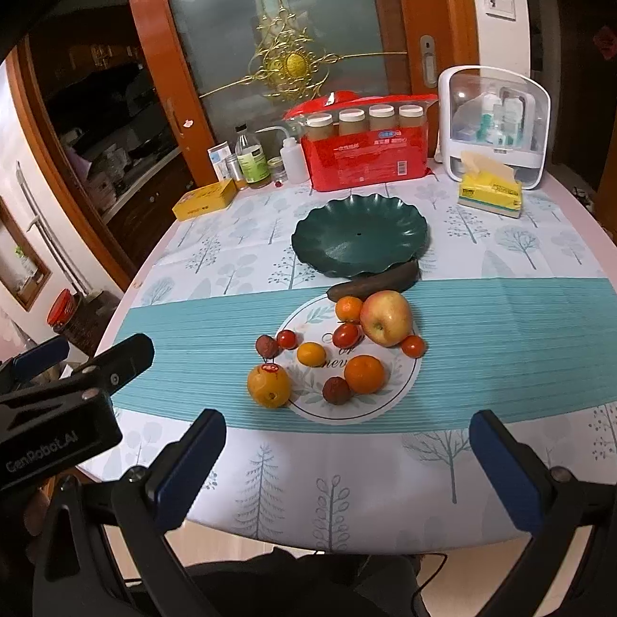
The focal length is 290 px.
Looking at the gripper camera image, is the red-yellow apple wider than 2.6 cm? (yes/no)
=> yes
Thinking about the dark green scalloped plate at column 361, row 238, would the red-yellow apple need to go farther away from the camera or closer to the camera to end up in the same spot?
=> farther
